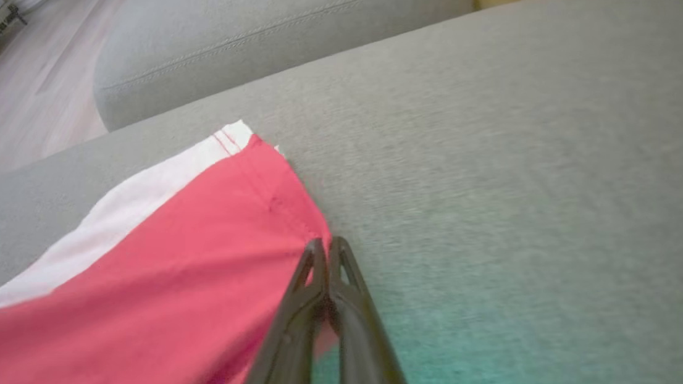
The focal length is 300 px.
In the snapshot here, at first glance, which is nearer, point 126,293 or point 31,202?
point 126,293

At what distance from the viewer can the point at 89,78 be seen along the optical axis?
1.277m

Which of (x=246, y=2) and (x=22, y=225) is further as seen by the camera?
(x=246, y=2)

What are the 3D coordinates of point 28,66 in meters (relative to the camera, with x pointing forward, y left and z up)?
(1.591, 1.743, 0.706)

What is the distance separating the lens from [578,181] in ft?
0.464

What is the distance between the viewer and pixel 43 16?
6.965ft

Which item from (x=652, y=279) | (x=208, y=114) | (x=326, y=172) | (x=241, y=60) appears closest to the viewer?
(x=652, y=279)

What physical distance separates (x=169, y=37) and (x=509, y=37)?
1.331ft

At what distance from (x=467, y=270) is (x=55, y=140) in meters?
1.469

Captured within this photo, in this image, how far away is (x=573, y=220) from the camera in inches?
5.16

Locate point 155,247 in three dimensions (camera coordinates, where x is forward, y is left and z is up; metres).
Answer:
(0.141, 0.091, -0.027)

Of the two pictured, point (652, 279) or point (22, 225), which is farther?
point (22, 225)

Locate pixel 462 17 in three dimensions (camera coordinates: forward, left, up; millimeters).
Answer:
(257, -95, 138)

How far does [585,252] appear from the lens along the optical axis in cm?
12.3

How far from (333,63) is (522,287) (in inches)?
8.03

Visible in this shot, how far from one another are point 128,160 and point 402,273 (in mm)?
223

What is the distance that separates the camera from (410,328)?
0.382ft

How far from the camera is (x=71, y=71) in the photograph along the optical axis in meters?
1.376

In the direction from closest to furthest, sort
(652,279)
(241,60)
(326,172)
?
(652,279), (326,172), (241,60)

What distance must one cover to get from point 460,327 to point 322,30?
1.248 feet

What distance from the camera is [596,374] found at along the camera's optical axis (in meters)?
0.099

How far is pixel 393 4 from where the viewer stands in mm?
388

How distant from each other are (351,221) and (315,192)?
0.028m
